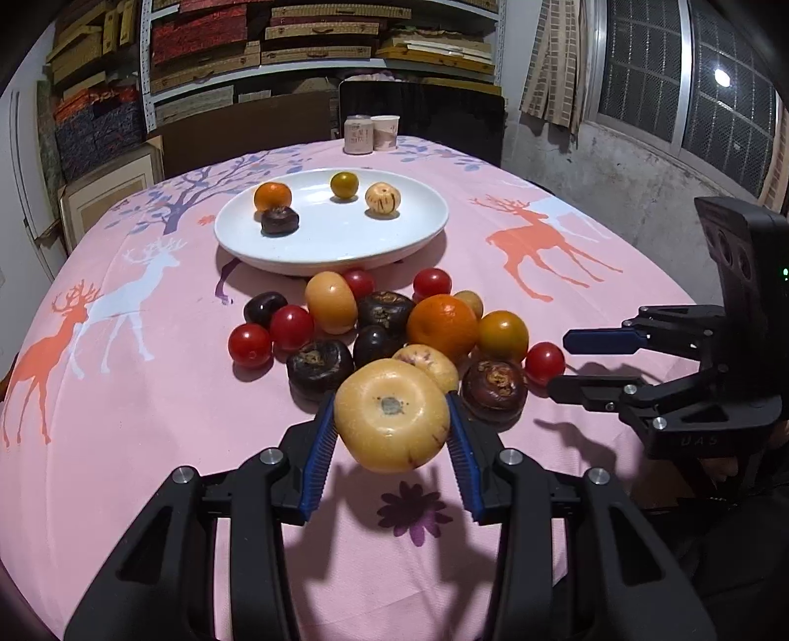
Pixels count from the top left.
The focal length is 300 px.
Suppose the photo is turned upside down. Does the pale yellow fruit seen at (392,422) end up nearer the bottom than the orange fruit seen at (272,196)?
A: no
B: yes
A: no
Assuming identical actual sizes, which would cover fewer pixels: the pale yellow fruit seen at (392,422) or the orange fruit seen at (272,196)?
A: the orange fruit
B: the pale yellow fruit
A: the orange fruit
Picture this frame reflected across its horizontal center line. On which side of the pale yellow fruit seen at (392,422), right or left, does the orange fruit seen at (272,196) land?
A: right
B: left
B: left
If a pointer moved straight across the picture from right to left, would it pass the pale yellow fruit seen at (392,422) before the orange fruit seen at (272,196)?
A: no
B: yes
B: yes
